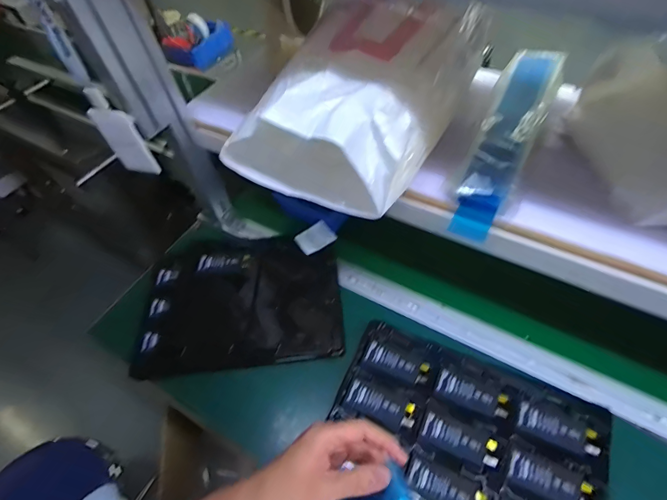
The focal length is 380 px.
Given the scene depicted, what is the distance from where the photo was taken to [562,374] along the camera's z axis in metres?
0.542

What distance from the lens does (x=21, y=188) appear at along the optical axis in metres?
1.730

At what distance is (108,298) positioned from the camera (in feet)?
5.248

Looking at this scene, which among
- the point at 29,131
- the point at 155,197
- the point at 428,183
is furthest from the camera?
the point at 155,197

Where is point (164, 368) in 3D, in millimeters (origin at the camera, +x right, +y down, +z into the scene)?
(-260, 183, 578)

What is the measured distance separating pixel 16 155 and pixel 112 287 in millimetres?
699

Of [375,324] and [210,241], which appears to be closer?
[375,324]

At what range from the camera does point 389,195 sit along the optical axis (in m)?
0.417

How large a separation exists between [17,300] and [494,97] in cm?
176.5

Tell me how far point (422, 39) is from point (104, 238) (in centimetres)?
141.5

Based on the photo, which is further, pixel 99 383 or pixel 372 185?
pixel 99 383

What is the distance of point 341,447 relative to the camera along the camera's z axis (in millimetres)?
336

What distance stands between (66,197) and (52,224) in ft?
0.718

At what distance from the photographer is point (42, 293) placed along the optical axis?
147.9 centimetres

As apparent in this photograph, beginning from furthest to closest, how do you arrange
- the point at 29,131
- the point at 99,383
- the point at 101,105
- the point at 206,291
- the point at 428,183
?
the point at 99,383 > the point at 29,131 > the point at 206,291 > the point at 101,105 > the point at 428,183

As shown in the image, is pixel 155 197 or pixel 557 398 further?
pixel 155 197

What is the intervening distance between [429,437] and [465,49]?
1.598ft

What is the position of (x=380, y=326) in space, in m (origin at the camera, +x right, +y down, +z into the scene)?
(0.073, 0.118, 0.583)

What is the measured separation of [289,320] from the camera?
0.615 m

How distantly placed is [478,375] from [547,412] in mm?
93

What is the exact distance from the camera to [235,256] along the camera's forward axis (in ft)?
2.226

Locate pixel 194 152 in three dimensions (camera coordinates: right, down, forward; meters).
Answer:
(-0.229, -0.161, 0.623)

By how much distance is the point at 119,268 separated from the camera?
1.553 meters
